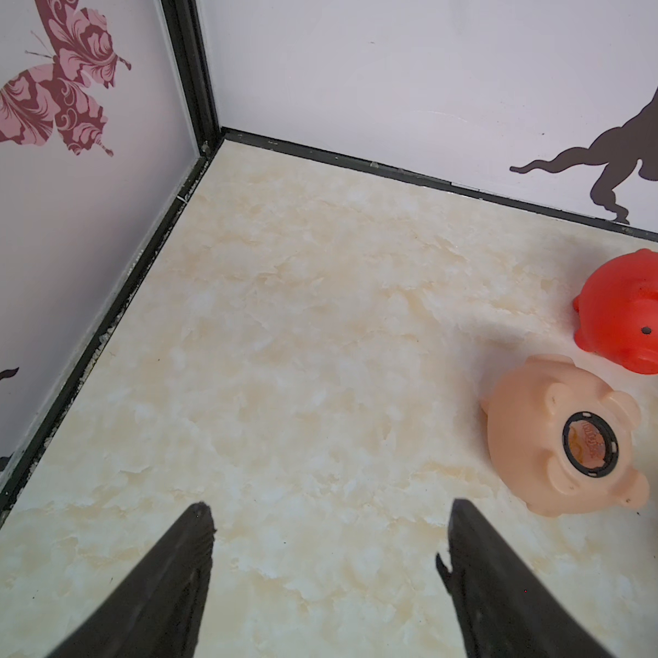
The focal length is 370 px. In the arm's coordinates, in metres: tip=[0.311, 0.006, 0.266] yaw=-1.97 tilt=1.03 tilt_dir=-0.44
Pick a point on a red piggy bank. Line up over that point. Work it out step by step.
Red piggy bank: at (648, 316)
Where the gripper would land: (307, 550)
Offset right in the image ≈ 0.314 m
Offset up in the image ≈ 0.172 m
Image right, in the arm's axes = (cos(yaw), sin(yaw)) = (cos(-1.97), sin(-1.97)) = (-0.389, -0.921)
Image up, in the arm's axes = (-sin(yaw), cos(yaw)) = (0.921, -0.389)
Move = offset right × image right + offset up × image up = 0.314 × (-0.389, -0.921) + 0.172 × (0.921, -0.389) = (0.036, -0.356) m
Goal = tip + move = (0.311, 0.006) + (0.036, -0.356) = (0.347, -0.350) m
Length of the move = √(0.036² + (-0.356)²) = 0.358 m
Lined up before moving (within 0.02 m)? 0.358 ≥ 0.02, so no
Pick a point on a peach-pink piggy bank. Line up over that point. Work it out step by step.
Peach-pink piggy bank: at (561, 421)
Where the gripper would land: (307, 550)
Offset right in the image ≈ 0.189 m
Offset up in the image ≈ 0.075 m
Image right, in the arm's axes = (cos(yaw), sin(yaw)) = (cos(-1.97), sin(-1.97)) = (-0.389, -0.921)
Image up, in the arm's axes = (-sin(yaw), cos(yaw)) = (0.921, -0.389)
Move = offset right × image right + offset up × image up = 0.189 × (-0.389, -0.921) + 0.075 × (0.921, -0.389) = (-0.004, -0.203) m
Goal = tip + move = (0.311, 0.006) + (-0.004, -0.203) = (0.307, -0.197) m
Length of the move = √((-0.004)² + (-0.203)²) = 0.203 m
Lined up before moving (within 0.02 m)? 0.203 ≥ 0.02, so no
